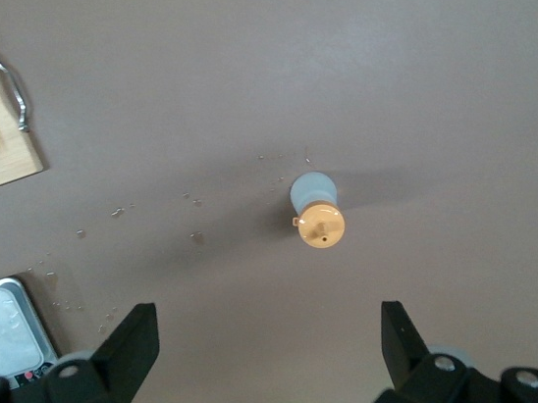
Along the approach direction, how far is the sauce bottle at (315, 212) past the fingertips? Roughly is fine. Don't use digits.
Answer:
Eleven inches.
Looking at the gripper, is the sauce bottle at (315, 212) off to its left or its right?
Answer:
Right.
